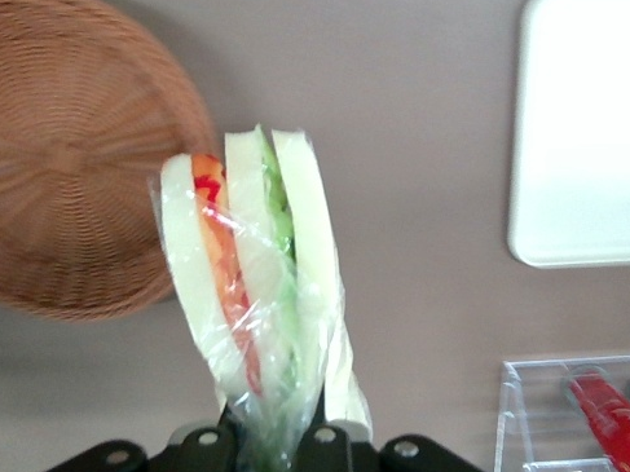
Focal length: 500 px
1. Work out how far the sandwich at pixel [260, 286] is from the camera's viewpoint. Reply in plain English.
137 millimetres.
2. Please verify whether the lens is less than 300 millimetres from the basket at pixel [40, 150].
no
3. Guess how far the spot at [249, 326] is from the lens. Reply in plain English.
133 millimetres or so.
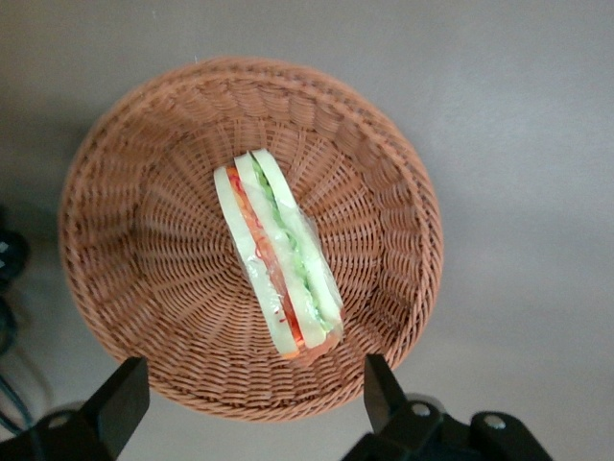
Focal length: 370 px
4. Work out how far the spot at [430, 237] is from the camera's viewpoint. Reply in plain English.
277 millimetres.
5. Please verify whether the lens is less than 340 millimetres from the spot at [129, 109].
yes
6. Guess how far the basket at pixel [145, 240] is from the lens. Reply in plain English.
326 millimetres or so.
